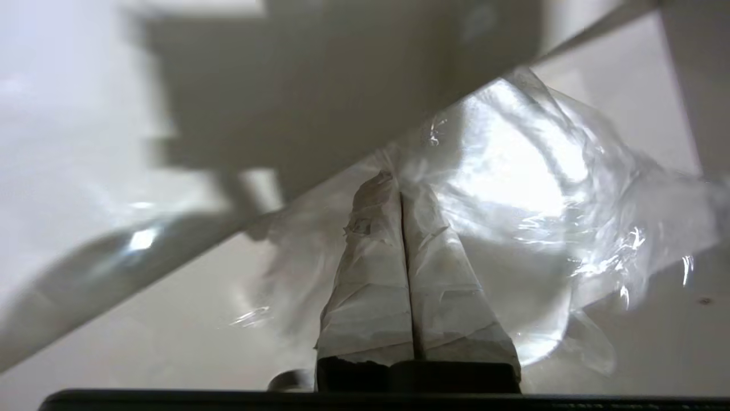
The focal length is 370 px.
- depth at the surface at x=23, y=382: 287 mm
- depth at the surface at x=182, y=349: 282 mm
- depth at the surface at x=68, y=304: 263 mm
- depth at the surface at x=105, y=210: 237 mm
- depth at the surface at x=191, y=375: 291 mm
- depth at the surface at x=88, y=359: 282 mm
